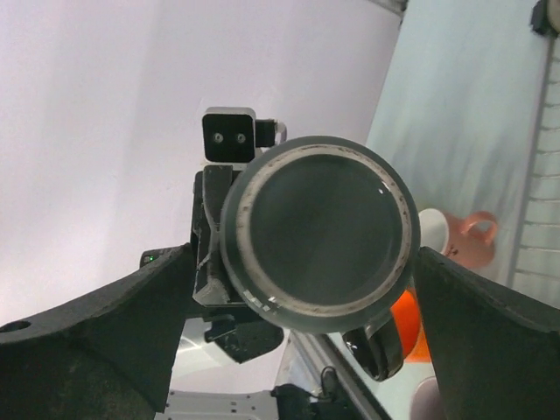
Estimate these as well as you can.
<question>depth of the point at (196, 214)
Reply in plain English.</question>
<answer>The range from the camera to the point at (196, 214) is 285 millimetres.</answer>
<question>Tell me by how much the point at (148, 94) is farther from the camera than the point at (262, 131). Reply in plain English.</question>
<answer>The camera's distance to the point at (148, 94) is greater than its distance to the point at (262, 131) by 403 millimetres.</answer>
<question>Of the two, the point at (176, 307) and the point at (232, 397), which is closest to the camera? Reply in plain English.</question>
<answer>Checking the point at (176, 307) against the point at (232, 397), the one with less depth is the point at (176, 307).</answer>
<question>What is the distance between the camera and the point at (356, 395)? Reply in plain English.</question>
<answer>Looking through the camera, the point at (356, 395) is about 610 millimetres away.</answer>
